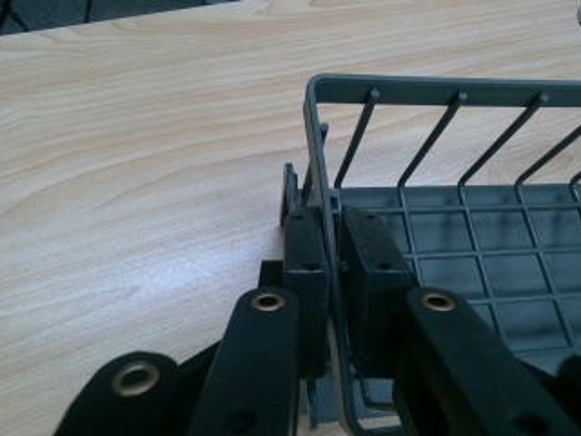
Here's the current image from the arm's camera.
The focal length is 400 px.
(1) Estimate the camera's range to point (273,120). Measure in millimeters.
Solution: 233 millimeters
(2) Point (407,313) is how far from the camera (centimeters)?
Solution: 7.2 centimeters
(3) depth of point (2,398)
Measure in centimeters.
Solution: 16.1 centimeters
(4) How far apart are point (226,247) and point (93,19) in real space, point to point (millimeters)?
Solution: 1184 millimeters
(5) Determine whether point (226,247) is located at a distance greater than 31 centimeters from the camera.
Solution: no
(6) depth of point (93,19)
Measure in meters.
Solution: 1.095 meters
